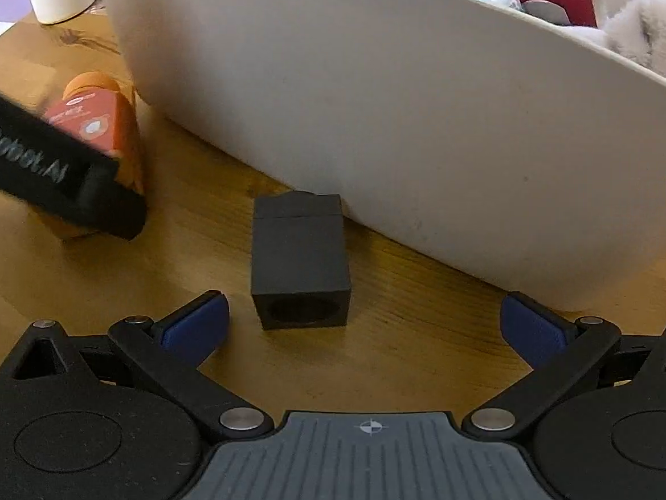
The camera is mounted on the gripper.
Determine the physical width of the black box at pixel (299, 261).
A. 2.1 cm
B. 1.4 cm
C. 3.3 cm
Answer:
C
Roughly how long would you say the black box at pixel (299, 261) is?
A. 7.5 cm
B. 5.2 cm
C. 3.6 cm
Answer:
B
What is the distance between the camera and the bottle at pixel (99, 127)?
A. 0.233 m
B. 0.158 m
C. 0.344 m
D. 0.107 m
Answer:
B
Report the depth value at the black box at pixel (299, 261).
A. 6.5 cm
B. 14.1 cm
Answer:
B
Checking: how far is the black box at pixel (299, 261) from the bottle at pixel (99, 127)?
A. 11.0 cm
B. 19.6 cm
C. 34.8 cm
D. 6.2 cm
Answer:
A
